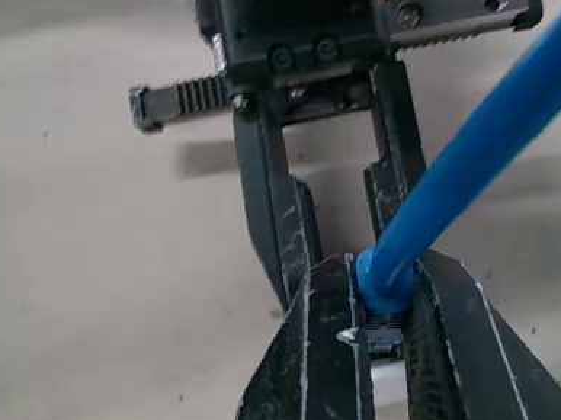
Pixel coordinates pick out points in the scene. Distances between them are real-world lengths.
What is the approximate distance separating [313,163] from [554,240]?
72mm

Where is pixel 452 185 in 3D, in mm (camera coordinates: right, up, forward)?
(19, 3, 63)

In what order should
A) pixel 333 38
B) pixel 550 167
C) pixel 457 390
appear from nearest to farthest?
pixel 457 390
pixel 333 38
pixel 550 167

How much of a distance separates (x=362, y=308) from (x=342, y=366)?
0.038ft

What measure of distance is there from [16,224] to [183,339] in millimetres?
63

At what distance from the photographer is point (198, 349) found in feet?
0.485

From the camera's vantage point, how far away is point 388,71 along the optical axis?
5.34 inches

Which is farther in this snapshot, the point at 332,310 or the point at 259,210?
the point at 259,210

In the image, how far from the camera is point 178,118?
6.26 inches

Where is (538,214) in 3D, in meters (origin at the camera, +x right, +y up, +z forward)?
(0.074, -0.001, 0.158)

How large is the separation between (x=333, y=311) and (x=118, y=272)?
10.1 centimetres

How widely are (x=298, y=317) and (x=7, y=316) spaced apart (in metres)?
0.113

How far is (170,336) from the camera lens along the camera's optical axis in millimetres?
150

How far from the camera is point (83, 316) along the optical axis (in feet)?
0.509

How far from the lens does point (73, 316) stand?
155 mm

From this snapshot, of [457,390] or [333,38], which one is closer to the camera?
[457,390]

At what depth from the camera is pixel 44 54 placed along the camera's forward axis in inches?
8.02

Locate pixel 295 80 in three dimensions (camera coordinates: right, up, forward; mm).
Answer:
(4, 30, 134)

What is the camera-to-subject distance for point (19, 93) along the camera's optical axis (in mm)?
195

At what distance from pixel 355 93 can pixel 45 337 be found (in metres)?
0.101

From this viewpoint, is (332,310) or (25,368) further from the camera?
(25,368)

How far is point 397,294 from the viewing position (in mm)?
80

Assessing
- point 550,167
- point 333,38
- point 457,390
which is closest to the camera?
point 457,390
